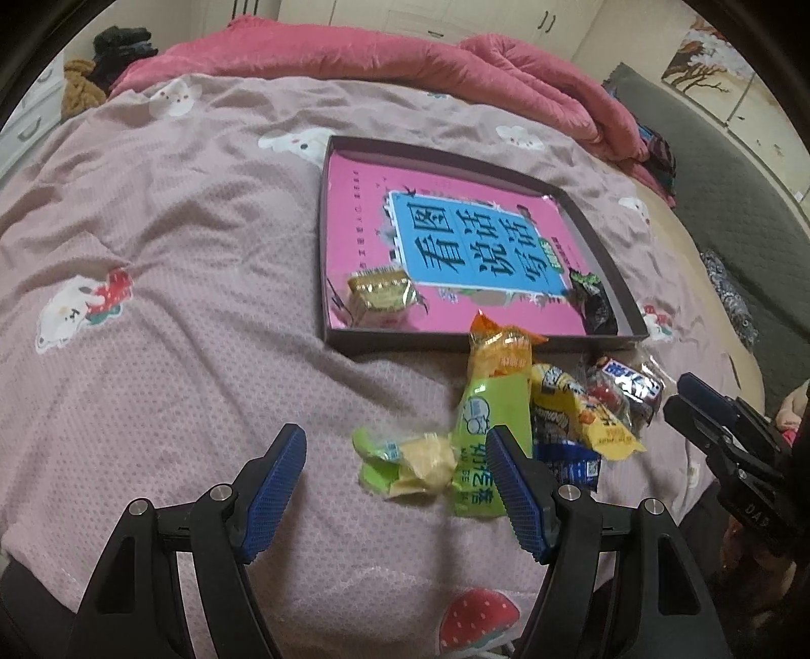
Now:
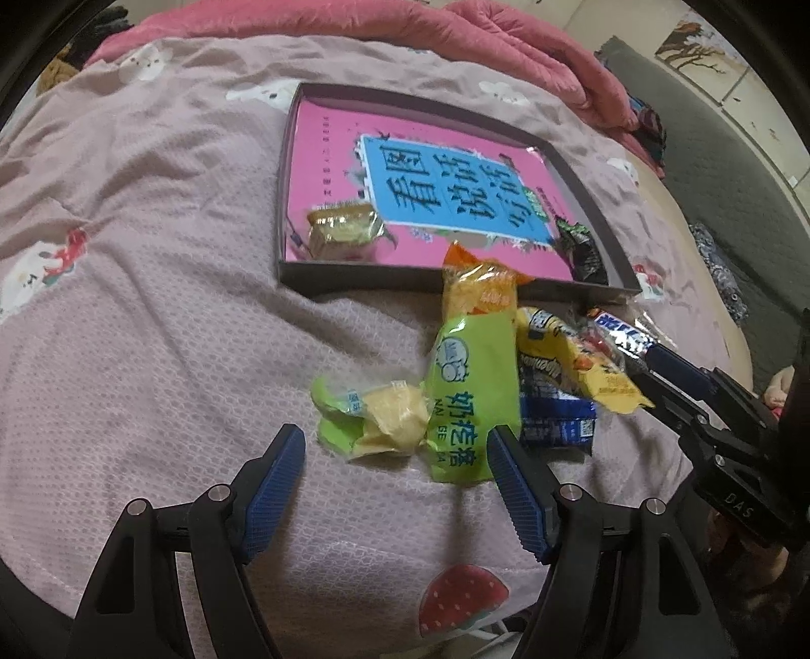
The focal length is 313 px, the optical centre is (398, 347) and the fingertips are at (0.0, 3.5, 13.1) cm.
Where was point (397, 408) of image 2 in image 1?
[429, 456]
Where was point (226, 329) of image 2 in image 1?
[277, 384]
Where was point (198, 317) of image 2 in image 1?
[252, 372]
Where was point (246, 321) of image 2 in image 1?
[295, 377]
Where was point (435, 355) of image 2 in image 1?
[461, 411]
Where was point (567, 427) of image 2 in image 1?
[574, 468]
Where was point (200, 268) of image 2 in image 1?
[251, 327]
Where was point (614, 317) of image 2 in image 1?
[621, 364]
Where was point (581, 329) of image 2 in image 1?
[590, 378]
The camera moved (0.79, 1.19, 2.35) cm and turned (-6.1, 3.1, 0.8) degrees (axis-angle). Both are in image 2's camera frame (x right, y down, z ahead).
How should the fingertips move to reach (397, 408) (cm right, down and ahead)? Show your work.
In image 1: (429, 456)
Lens distortion: small
Without the rotation = (429, 456) rotated by (6.1, -3.1, -0.8) degrees = (413, 419)
Shift in x = 413 - 397 = 16 px
Pixels from centre = 413 - 398 = 15 px
Depth = (focal length * move right - pixels from centre * move ahead) / shift = (313 * 0.79 - 15 * 2.35) / 16 = (247.27 - 35.25) / 16 = 212.02 / 16 = 13.3 cm
Right of the camera = (x - centre x) * depth / focal length = (397 - 398) * 13.3 / 313 = 0.0 cm
Down from the camera = (y - centre y) * depth / focal length = (408 - 347) * 13.3 / 313 = 2.6 cm
From the fingertips = (right, down, depth) - fingertips = (0.0, 2.6, 13.3) - (0.0, 3.5, 13.1) = (0.0, -0.9, 0.2) cm
Between the fingers? yes
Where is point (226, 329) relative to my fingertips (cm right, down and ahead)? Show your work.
In image 1: (277, 384)
Lens distortion: too large to triangulate
Depth by eye ~ 12.5 cm
Right of the camera ~ -7.8 cm
Down from the camera ~ -0.8 cm
From the fingertips = (right, down, depth) - fingertips = (-7.8, -0.8, 12.5) - (0.0, 3.5, 13.1) = (-7.8, -4.3, -0.6) cm
Between the fingers? no
